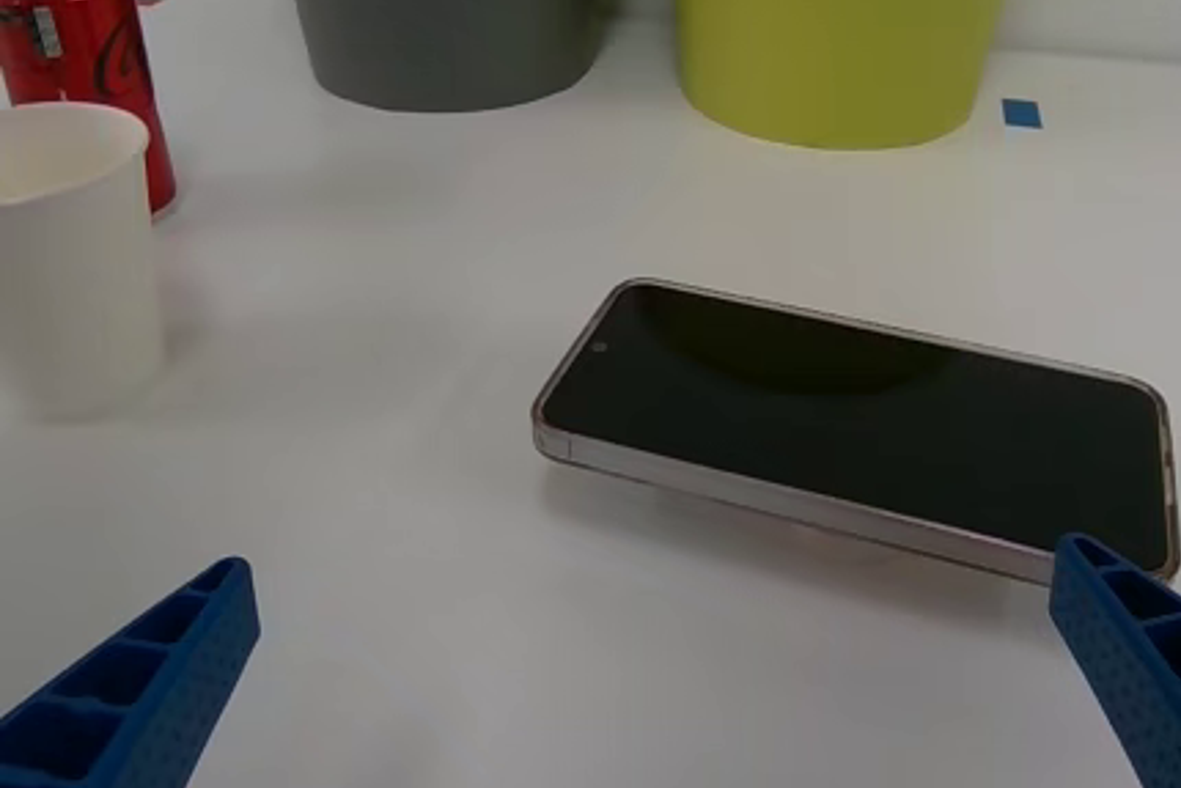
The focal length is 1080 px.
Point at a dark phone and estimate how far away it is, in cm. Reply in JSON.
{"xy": [858, 424], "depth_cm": 28.5}
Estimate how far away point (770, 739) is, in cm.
24.6
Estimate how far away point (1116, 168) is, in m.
0.516
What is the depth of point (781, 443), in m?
0.277
